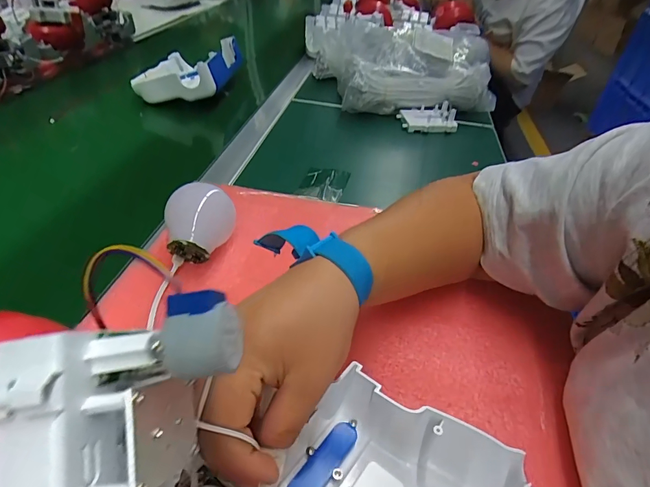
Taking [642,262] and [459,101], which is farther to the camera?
[459,101]

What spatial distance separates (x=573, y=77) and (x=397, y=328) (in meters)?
2.276

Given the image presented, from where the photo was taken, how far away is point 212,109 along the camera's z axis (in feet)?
2.261

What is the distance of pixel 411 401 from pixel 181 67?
0.736 meters

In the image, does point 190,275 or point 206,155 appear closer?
point 190,275

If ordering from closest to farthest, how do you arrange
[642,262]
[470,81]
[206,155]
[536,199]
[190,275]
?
[642,262], [536,199], [190,275], [470,81], [206,155]

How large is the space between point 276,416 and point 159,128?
2.115 feet

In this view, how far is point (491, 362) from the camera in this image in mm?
289

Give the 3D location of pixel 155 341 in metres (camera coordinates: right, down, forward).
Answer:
(-0.051, 0.030, 0.119)

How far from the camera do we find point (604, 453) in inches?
8.12

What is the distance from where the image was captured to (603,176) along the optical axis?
0.230 meters

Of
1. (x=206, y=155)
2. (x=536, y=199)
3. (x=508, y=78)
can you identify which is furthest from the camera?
(x=508, y=78)

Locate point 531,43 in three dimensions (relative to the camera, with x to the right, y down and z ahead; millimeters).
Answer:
(509, -493, 967)

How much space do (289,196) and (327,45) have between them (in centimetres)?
46.8

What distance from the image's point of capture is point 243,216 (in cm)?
39.9

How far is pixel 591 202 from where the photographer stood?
0.236 m

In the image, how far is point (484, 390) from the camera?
27.3 cm

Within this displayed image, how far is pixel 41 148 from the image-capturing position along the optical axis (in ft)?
2.388

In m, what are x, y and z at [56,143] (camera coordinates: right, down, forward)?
(-0.515, -0.192, 0.749)

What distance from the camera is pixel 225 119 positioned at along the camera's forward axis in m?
0.707

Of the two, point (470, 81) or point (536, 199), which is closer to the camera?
point (536, 199)

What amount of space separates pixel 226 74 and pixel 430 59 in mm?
344

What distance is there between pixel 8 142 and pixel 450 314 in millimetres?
770
